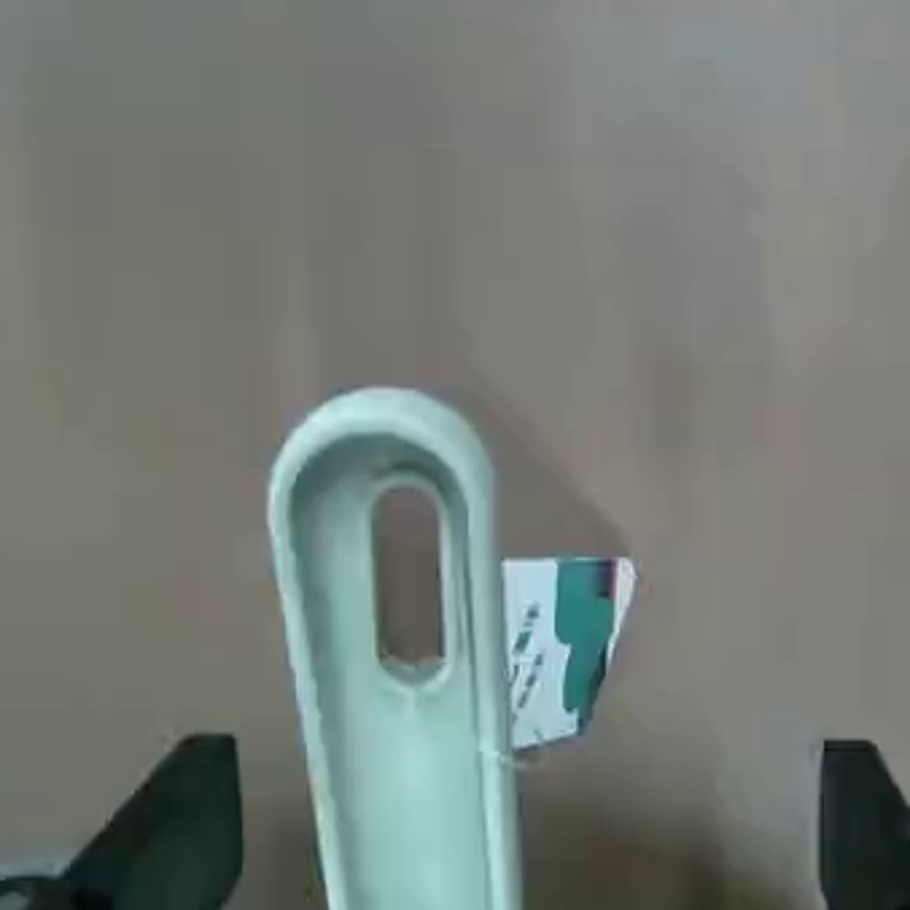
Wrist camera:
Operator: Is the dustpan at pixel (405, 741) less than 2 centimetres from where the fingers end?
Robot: no
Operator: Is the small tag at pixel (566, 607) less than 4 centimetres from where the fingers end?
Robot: no
